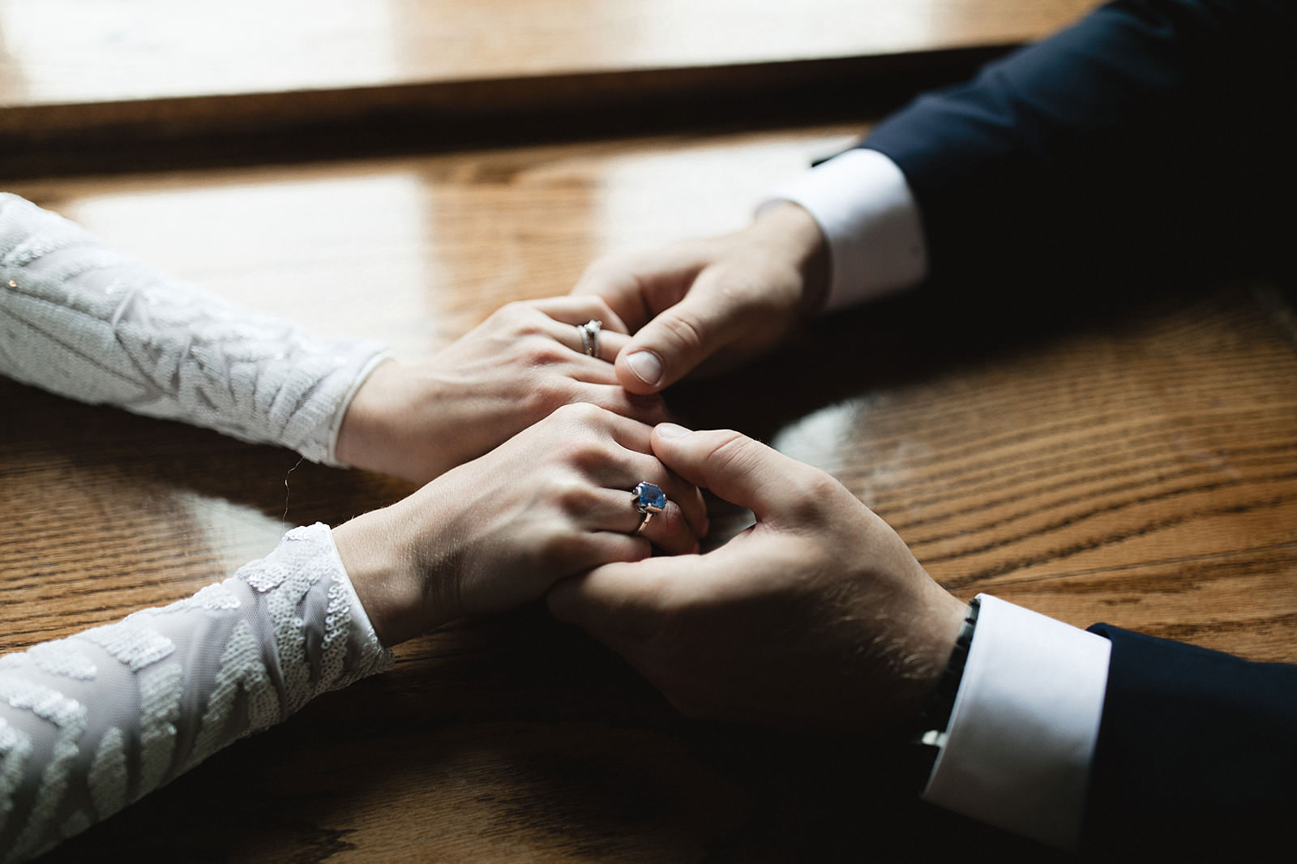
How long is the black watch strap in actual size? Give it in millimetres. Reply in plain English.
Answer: The actual length of the black watch strap is close to 72mm.
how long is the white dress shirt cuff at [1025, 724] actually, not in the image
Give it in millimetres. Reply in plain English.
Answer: The longest side of the white dress shirt cuff at [1025, 724] is approximately 77mm.
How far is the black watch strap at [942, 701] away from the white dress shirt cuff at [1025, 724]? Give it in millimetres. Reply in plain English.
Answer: The Euclidean distance from the black watch strap at [942, 701] to the white dress shirt cuff at [1025, 724] measures 29mm.
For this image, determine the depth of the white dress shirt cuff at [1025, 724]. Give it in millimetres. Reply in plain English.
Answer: From the viewpoint of this photo, the white dress shirt cuff at [1025, 724] is 340mm away.
